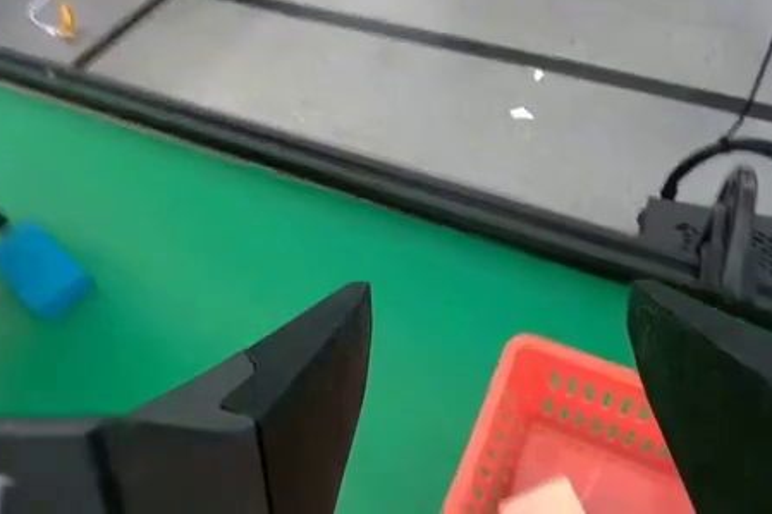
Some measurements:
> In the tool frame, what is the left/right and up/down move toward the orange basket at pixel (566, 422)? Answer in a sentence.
To face the orange basket at pixel (566, 422) head-on, the hand should translate 4.0 cm right and 11.0 cm down.
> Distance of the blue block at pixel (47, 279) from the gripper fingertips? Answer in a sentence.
The gap between the jaw tips and the blue block at pixel (47, 279) is about 29.7 cm.
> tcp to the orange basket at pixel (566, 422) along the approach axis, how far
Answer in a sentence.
Along where the gripper points, the separation between its tips and the orange basket at pixel (566, 422) is 9.0 cm.
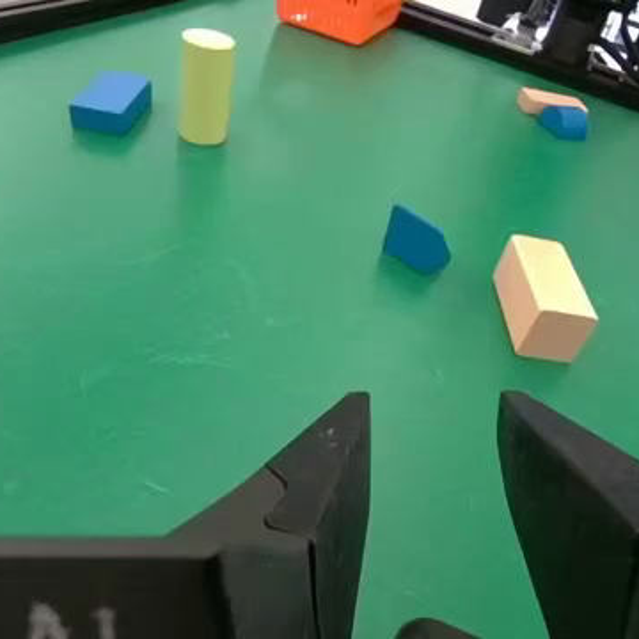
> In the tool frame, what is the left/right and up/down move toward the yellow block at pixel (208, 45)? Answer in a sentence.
To face the yellow block at pixel (208, 45) head-on, the hand should translate 10.7 cm left and 9.4 cm up.
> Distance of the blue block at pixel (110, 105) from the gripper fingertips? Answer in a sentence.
The gap between the jaw tips and the blue block at pixel (110, 105) is about 32.3 cm.
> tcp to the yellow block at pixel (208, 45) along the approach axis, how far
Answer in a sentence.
Along where the gripper points, the separation between its tips and the yellow block at pixel (208, 45) is 26.1 cm.
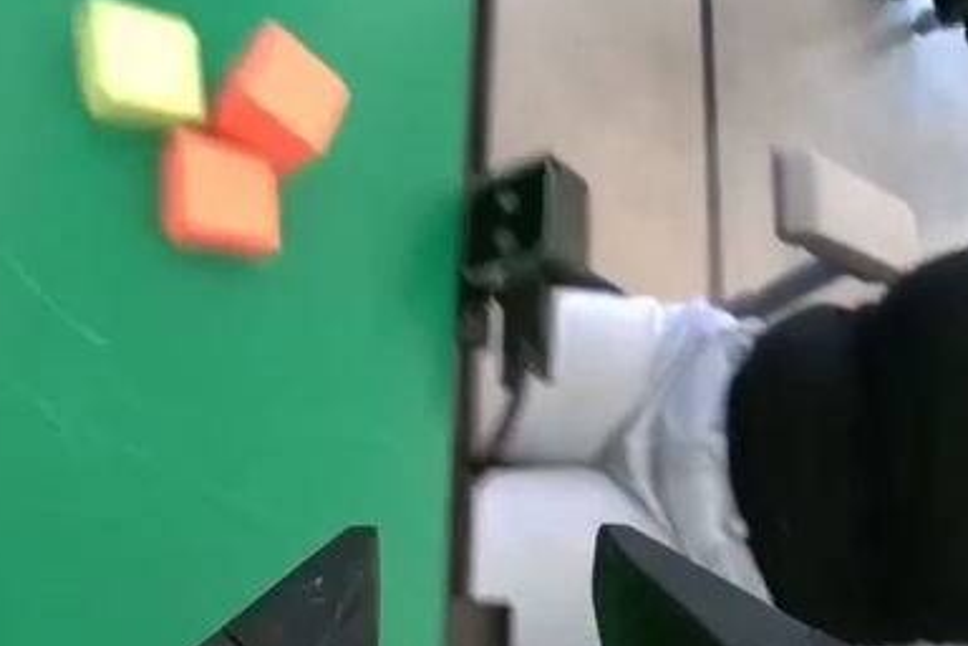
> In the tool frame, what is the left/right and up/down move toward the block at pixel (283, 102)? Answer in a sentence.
To face the block at pixel (283, 102) head-on, the hand should translate 4.9 cm left and 6.6 cm up.
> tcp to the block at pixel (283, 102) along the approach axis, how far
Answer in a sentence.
Along where the gripper points, the separation between its tips and the block at pixel (283, 102) is 16.8 cm.
